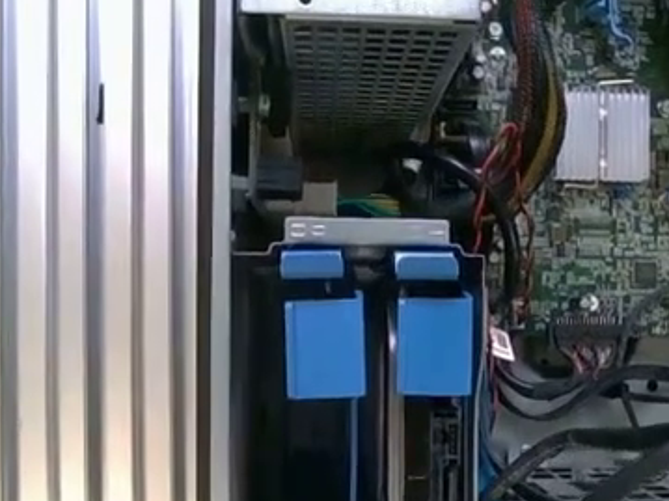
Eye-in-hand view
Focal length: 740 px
Input: Tell me: the disk at [431, 457] or the point at [245, 470], which is nearer the camera?
(a) the point at [245, 470] (b) the disk at [431, 457]
Output: b
Input: the depth at the point at [109, 392]?
(a) 26.7in (b) 13.5in (c) 6.8in
Output: b
Input: Where along the depth axis is the point at [468, 477], counting from the camera?
(a) 7.8in (b) 4.5in
Output: a
Input: is the camera less than 3.9in away from the point at [368, 395]
(a) Yes (b) No
Output: b
